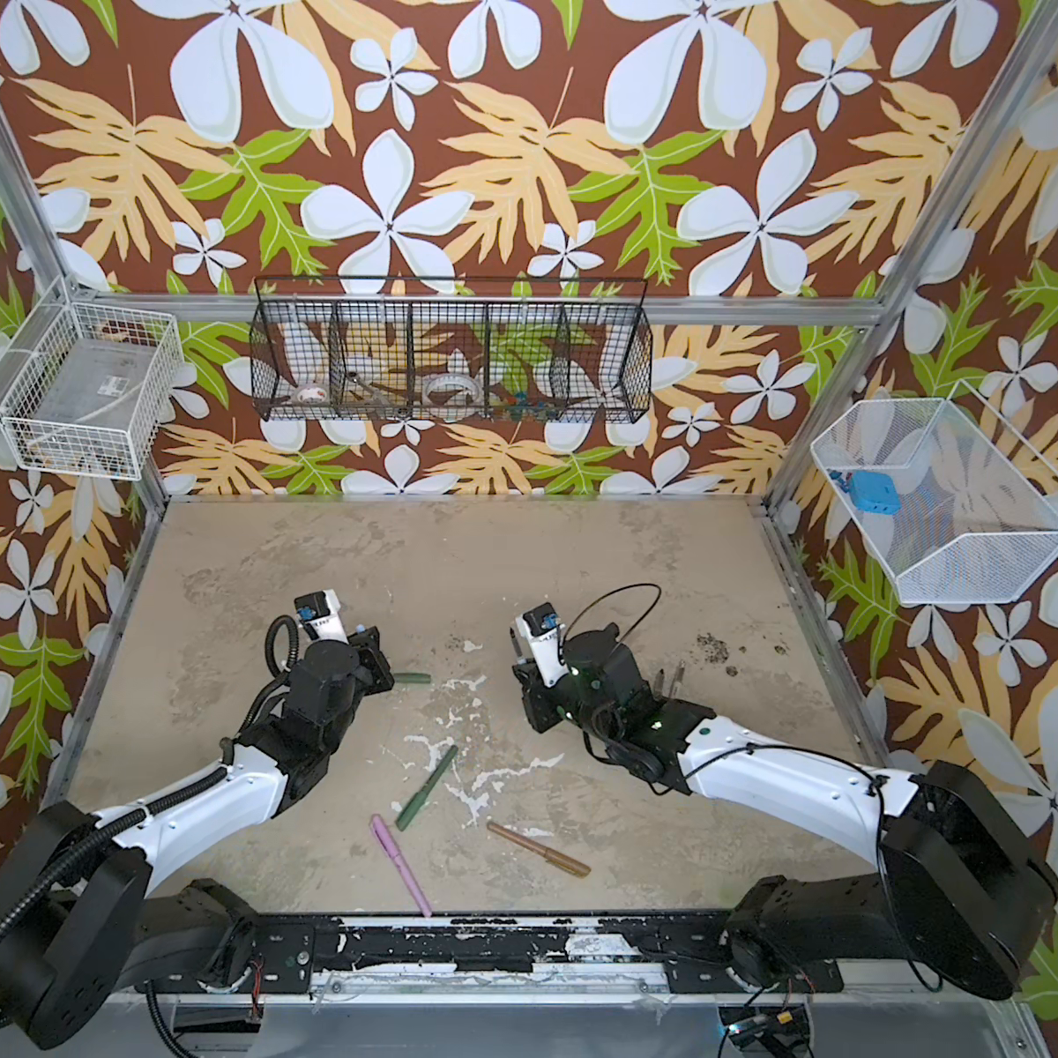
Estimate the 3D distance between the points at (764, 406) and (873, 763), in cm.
59.0
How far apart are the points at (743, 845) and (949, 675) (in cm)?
34.7
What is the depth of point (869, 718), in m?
1.00
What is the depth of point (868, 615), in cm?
100.6
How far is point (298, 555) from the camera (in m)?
1.15
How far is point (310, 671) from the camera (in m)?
0.64
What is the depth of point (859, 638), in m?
1.03
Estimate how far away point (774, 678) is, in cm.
99.6
